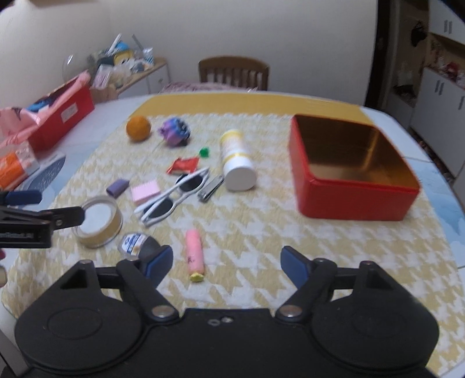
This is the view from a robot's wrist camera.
Putting the white bottle near (237,161) and the orange ball in a lunchbox without changing their sideways order in the image, on which side does the orange ball end up: left or right?
left

If the pink notepad were mistakenly moved to exactly where the white bottle near (237,161) is, would it shift to the left or right?
right

To line the purple block near (118,187) up horizontally with the nail clipper in the image, which way should it not slide, right or left?
left

When the nail clipper is spotted before the orange ball during a straight side-to-side glance across the photo, toward which side, right or left, is the glance moving?
left

To crop the purple block near (118,187) out of this picture while leaving the pink tube in, which edge, right or left, should the crop come from?
left

